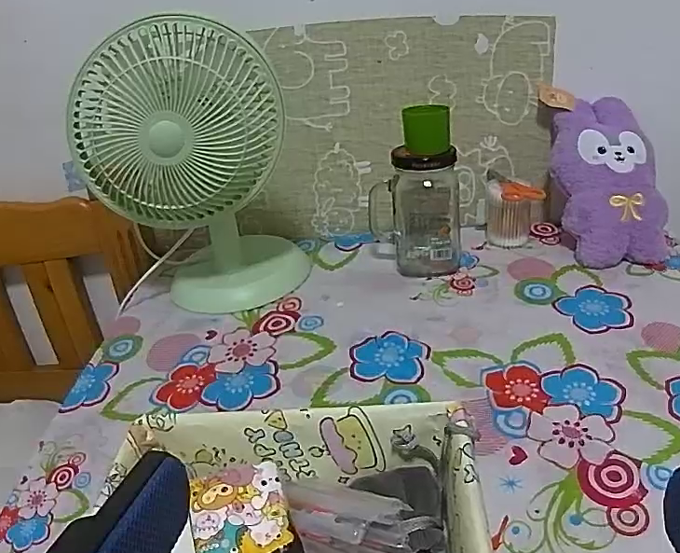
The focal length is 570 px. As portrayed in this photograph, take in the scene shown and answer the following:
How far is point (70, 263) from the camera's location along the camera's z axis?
2.641ft

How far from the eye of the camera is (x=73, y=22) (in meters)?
0.667

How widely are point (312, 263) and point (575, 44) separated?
442 millimetres

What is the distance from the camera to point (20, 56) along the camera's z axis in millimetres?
686

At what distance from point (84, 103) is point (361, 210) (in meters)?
0.403

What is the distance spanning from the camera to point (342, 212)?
30.62 inches

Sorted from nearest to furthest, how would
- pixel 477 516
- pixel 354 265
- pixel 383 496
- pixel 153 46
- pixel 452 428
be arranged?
pixel 477 516 < pixel 383 496 < pixel 452 428 < pixel 153 46 < pixel 354 265

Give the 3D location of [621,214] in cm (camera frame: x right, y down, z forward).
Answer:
(32.2, -7.3, 60.2)

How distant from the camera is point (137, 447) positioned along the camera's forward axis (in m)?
0.314

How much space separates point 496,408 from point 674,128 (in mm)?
528

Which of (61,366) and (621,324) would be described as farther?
(61,366)

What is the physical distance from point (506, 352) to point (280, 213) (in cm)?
39.4

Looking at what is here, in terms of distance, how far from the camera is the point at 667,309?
0.528 m

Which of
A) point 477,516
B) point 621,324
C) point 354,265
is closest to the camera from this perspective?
point 477,516

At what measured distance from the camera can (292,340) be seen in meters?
0.567

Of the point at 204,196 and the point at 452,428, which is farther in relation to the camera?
the point at 204,196

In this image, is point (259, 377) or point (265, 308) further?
point (265, 308)

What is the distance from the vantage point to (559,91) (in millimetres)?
671

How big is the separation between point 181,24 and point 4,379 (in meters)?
0.754

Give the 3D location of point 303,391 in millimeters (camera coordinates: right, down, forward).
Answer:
(-33, 99, 495)

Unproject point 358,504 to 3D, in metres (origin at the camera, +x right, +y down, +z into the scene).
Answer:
(0.007, 0.111, 0.266)

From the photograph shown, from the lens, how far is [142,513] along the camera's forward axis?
0.305ft

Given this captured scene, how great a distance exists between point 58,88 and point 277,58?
1.046 feet
